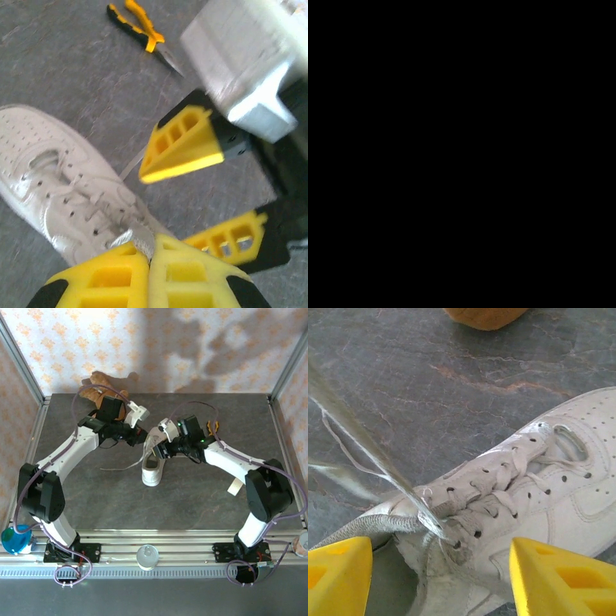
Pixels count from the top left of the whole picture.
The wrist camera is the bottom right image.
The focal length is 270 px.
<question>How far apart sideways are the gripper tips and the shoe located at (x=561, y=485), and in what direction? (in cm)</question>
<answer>Right by 7.0 centimeters</answer>
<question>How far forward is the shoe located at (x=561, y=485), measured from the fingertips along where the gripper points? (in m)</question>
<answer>0.061 meters</answer>
